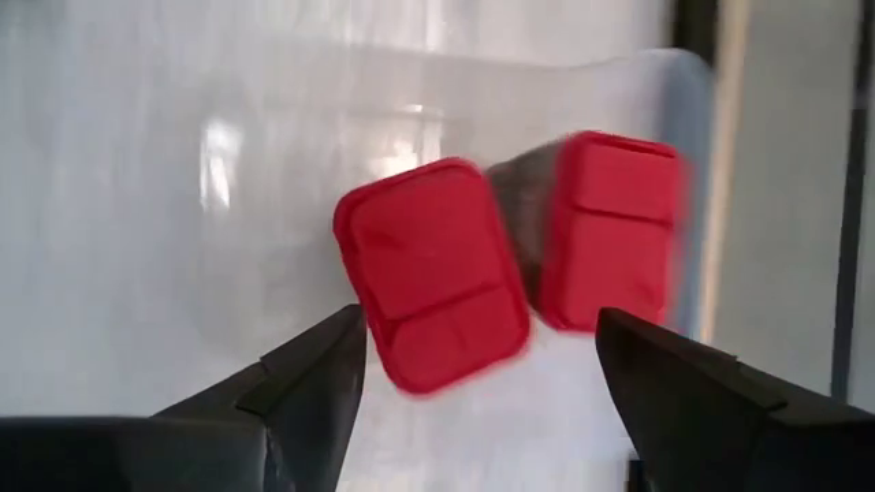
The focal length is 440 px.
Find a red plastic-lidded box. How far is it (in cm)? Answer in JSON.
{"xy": [432, 274], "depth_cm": 13.3}
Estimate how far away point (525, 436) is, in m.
0.23
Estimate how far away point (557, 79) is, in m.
0.24
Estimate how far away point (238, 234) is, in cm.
20.4
